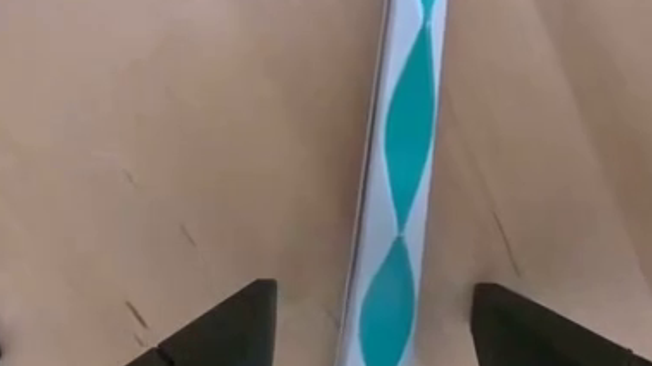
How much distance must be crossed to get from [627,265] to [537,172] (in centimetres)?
2.5

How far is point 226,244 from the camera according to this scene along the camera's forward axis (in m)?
0.11

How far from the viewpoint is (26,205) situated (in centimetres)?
11.2

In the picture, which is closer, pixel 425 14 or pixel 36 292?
pixel 425 14

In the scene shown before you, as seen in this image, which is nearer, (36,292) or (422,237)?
(422,237)

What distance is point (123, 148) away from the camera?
0.11 metres

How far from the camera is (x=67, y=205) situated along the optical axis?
0.11 metres

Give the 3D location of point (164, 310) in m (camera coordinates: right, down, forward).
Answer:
(-0.034, 0.027, 0.116)

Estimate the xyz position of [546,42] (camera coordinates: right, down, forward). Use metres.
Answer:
(0.036, -0.023, 0.092)

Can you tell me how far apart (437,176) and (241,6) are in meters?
0.04

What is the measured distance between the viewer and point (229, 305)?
0.09 metres

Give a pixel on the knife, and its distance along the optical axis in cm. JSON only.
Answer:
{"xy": [394, 220], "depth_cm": 9.5}

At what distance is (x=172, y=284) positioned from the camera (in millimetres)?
114

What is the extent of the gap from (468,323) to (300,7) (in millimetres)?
67

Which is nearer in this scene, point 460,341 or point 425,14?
point 425,14

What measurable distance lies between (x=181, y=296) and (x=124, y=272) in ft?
0.04

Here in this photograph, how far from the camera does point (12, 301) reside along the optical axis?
11.9cm

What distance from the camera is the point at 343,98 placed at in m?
0.10
